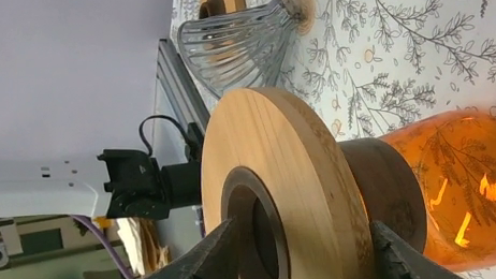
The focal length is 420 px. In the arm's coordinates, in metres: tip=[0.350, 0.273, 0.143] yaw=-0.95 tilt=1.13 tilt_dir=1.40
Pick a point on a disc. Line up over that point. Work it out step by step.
Disc: pixel (272, 152)
Spot straight below the gripper: (365, 216)
Gap right in the picture ≈ -0.001 m
Gap up in the picture ≈ 0.028 m
Picture right, in the arm's axes = (cos(yaw), sin(yaw)) = (cos(-0.95), sin(-0.95)) = (0.582, -0.813)
Picture up, in the arm's axes = (-sin(yaw), cos(yaw)) = (0.813, 0.582)
Move = gap right * picture right + gap up * picture up = -0.001 * (0.582, -0.813) + 0.028 * (0.813, 0.582) = (0.022, 0.017) m
New position = tip + move = (0.350, 0.273) + (0.022, 0.017) = (0.372, 0.290) m
Length of the move = sqrt(0.022^2 + 0.017^2) = 0.028 m
Lined up to begin with (within 0.02 m)? 0.028 >= 0.02, so no
